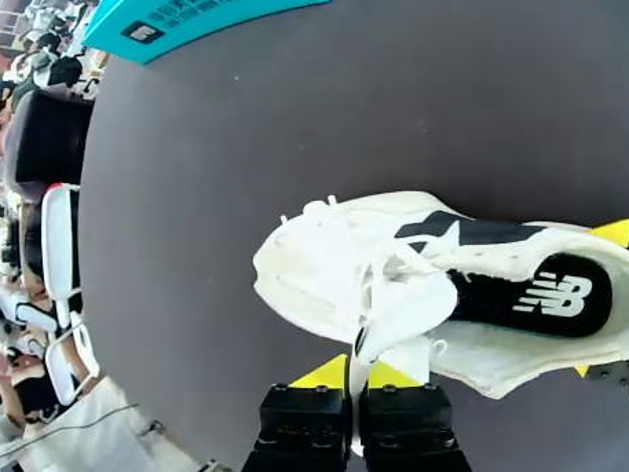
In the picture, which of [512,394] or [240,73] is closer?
[512,394]

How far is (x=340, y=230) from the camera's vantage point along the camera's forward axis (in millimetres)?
179

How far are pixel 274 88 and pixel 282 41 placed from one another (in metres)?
0.06

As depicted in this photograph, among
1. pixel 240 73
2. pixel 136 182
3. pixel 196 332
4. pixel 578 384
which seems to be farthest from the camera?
pixel 136 182

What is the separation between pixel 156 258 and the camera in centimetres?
35.8

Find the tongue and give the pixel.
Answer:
[395,307]

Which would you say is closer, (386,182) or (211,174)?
(386,182)

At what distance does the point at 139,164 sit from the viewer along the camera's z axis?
1.222 ft

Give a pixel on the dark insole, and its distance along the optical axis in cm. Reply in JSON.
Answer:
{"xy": [526, 300], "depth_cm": 15.1}

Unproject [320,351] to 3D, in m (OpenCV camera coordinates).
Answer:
(0.003, 0.108, 0.259)

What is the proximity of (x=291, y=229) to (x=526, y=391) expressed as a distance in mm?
243

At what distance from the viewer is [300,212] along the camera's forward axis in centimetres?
25.8

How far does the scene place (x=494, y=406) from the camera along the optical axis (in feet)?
0.62

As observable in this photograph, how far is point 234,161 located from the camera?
0.29 meters

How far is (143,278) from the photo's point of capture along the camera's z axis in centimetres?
37.7

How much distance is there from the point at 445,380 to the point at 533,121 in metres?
0.23

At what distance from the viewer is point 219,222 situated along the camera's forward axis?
11.86 inches

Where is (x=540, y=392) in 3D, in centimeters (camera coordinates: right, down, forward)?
(19.4, 14.1, 17.1)

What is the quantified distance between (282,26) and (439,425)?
14.00 inches
